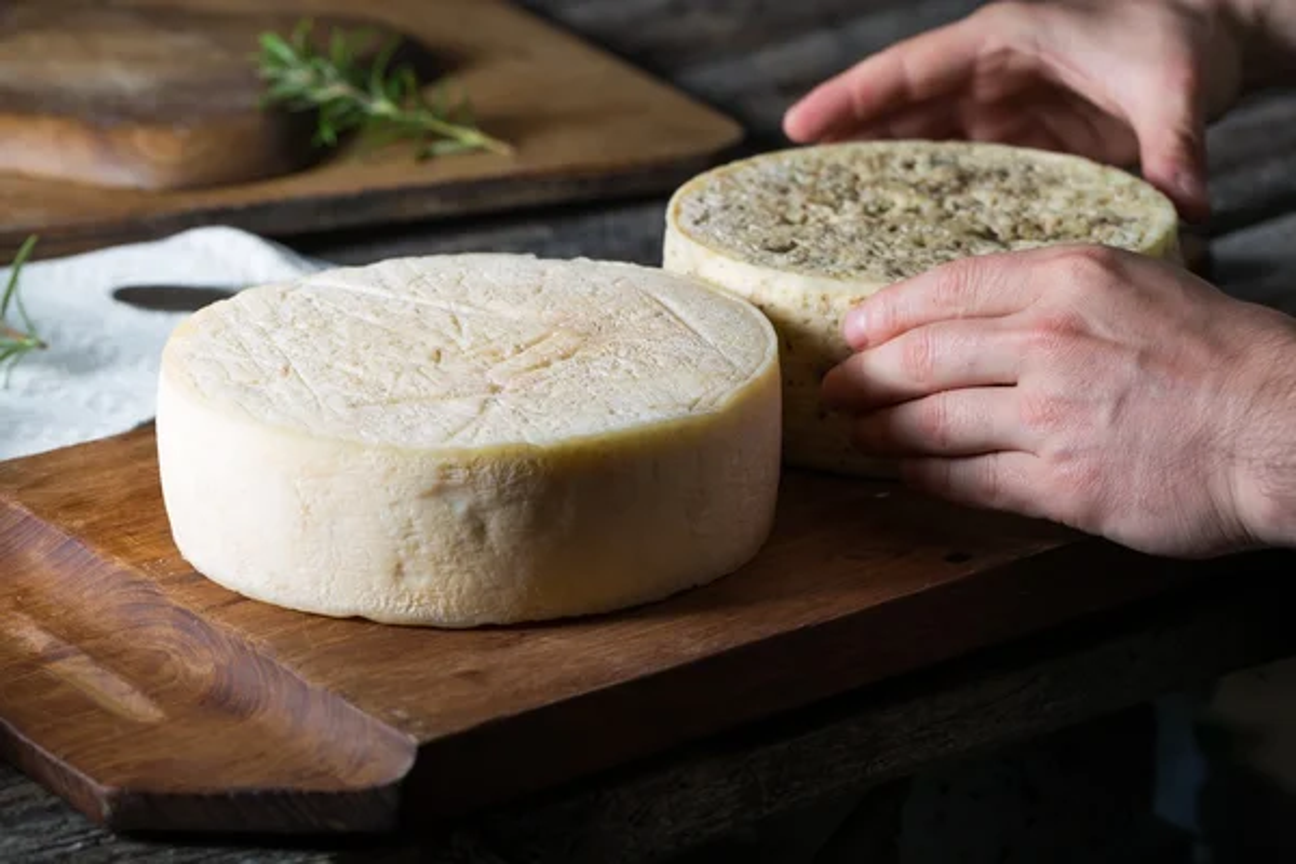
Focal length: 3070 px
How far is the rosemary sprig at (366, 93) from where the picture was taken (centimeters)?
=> 111.4
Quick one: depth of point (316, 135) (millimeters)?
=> 1087
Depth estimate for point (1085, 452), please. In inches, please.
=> 30.5
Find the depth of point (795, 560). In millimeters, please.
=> 782
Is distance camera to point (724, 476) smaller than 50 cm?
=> nope
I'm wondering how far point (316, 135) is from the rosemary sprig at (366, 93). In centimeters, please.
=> 3.6
